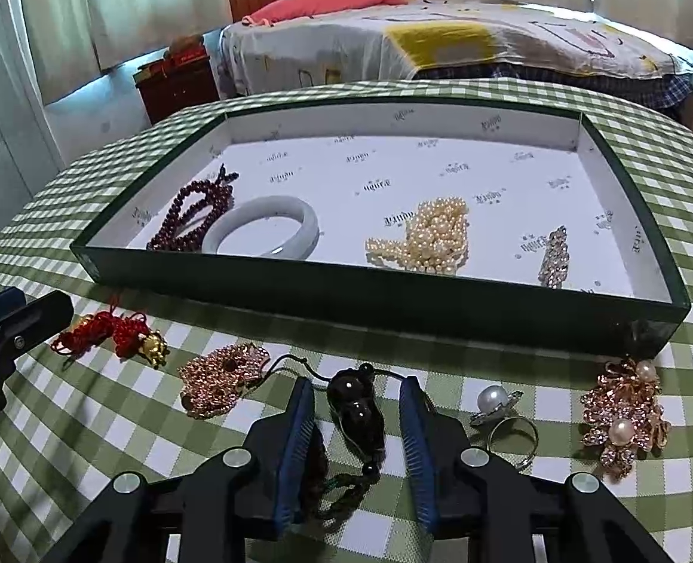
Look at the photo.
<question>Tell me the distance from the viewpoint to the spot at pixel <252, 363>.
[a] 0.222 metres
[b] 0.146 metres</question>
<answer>[b] 0.146 metres</answer>
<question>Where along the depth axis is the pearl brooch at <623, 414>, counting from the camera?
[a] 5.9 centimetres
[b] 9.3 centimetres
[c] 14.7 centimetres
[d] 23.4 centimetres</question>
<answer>[b] 9.3 centimetres</answer>
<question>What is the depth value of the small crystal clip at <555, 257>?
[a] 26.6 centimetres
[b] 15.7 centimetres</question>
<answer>[b] 15.7 centimetres</answer>
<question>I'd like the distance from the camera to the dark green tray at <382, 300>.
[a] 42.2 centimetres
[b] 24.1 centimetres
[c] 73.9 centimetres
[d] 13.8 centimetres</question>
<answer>[d] 13.8 centimetres</answer>
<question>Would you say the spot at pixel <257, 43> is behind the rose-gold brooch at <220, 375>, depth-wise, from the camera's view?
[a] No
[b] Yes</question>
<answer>[b] Yes</answer>
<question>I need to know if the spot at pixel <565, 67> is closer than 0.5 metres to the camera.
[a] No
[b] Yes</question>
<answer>[a] No</answer>
